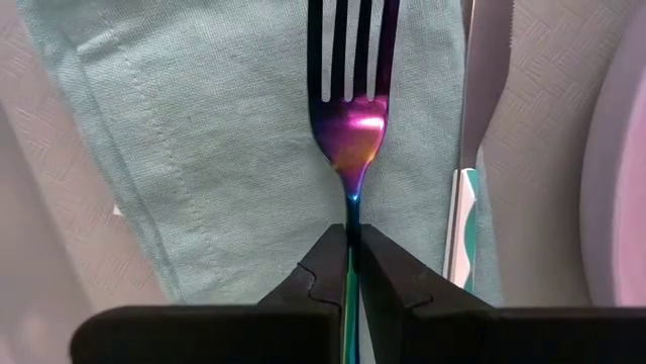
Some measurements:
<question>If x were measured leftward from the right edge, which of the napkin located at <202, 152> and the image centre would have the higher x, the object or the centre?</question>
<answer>the object</answer>
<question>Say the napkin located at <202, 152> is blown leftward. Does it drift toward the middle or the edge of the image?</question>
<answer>the edge</answer>
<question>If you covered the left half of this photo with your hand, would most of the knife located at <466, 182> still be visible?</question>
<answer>yes</answer>
